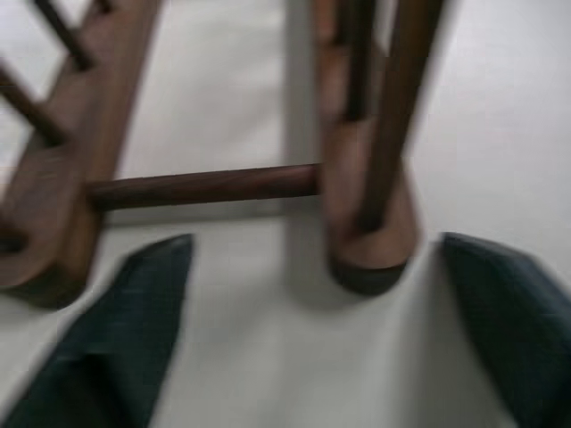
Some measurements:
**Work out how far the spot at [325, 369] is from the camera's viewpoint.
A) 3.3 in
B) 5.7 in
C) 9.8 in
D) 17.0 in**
A

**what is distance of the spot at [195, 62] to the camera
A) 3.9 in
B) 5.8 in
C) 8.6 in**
B

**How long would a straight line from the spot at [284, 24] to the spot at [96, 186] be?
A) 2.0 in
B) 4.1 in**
B

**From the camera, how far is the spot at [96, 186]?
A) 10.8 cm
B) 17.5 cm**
A

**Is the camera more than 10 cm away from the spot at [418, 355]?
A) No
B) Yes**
A

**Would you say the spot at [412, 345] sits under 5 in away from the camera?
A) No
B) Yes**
B

